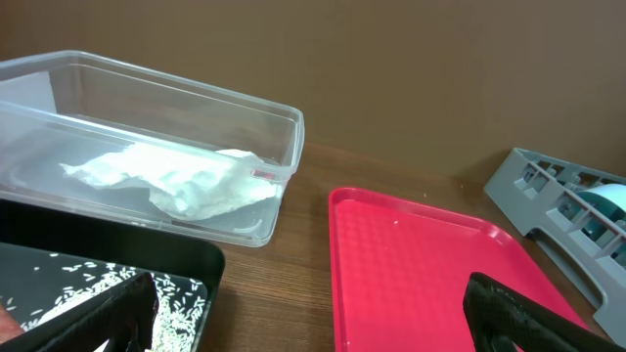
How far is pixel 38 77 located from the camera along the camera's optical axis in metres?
0.359

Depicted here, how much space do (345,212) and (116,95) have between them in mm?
350

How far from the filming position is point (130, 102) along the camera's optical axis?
431 mm

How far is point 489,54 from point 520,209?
0.274m

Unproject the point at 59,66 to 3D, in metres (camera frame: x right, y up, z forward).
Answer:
(-0.309, 0.134, 0.381)

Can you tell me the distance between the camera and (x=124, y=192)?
12.07 inches

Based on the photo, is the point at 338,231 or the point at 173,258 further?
the point at 338,231

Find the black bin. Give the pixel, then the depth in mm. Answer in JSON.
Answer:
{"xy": [148, 248], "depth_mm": 273}

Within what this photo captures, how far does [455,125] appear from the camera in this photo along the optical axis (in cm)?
60.8

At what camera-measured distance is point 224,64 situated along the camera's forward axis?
54.7 cm

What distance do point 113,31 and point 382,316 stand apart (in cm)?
58.6

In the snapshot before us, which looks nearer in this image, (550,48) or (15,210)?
(15,210)

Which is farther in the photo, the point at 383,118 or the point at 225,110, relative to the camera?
the point at 383,118

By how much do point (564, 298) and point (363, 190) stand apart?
298mm

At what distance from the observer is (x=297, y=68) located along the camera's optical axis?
0.553m

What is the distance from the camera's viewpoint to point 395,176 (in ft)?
1.949

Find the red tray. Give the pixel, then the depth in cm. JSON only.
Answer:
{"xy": [421, 264], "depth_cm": 39.0}

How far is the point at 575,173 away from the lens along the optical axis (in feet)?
2.128

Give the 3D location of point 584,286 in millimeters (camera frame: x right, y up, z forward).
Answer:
(365, -148, 424)
